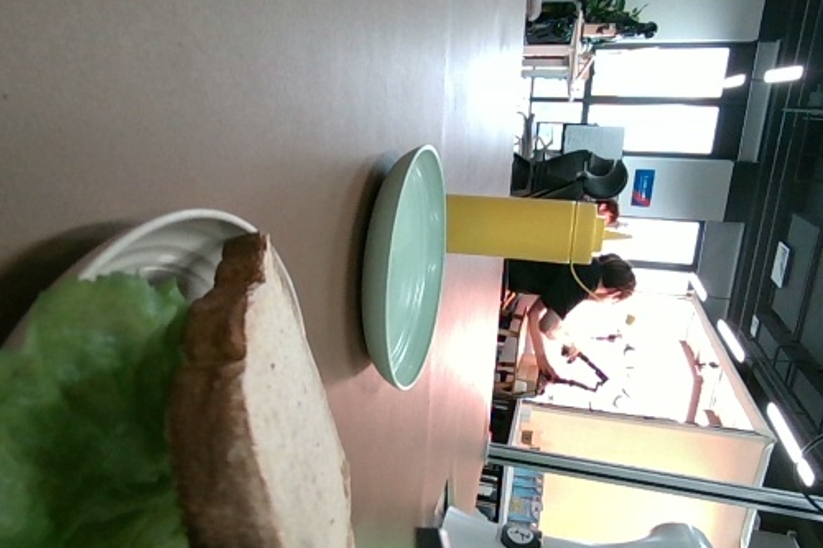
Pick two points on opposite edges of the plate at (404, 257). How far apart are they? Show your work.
True size ≈ 17.6 cm
Edge pixels: (391, 384), (415, 149)
Apparent size = sqrt((415 - 391)^2 + (384 - 149)^2) = 236 px
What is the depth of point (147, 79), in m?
0.217
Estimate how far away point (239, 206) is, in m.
0.288
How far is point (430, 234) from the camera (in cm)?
60.3
